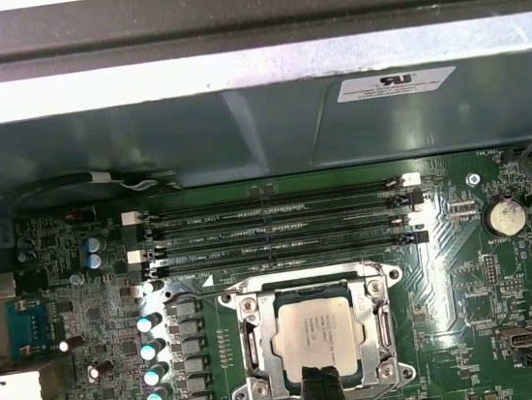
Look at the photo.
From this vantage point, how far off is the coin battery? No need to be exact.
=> 21 centimetres
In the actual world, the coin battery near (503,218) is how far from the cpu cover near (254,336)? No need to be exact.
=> 15 centimetres
